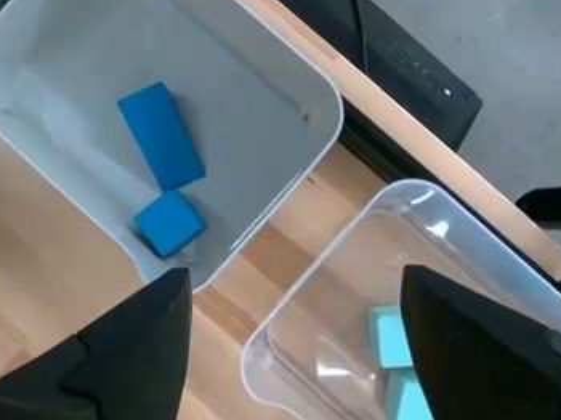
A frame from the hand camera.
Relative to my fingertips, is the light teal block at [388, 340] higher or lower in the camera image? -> lower
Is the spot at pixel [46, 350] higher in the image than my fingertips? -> no
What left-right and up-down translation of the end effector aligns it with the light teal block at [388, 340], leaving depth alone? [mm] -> 67 right and 126 down
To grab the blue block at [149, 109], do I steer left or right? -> left
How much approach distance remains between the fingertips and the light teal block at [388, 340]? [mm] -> 156
